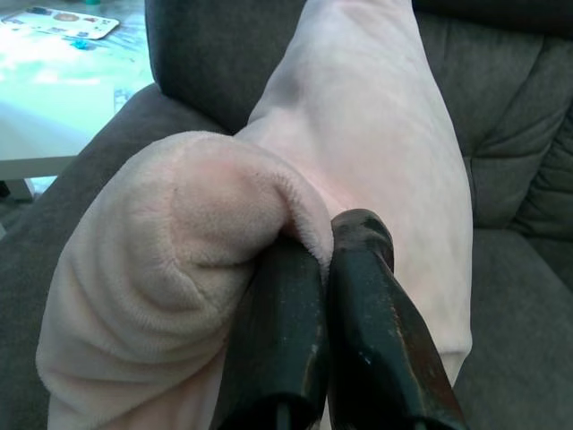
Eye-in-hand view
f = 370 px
pixel (x=555, y=123) observed depth ... 59.9 centimeters
depth reading for pixel (x=323, y=139) ... 14.9 centimeters
camera-to-pixel (x=530, y=271) distance ... 57.2 centimeters
pixel (x=56, y=182) depth value ... 40.4 centimeters
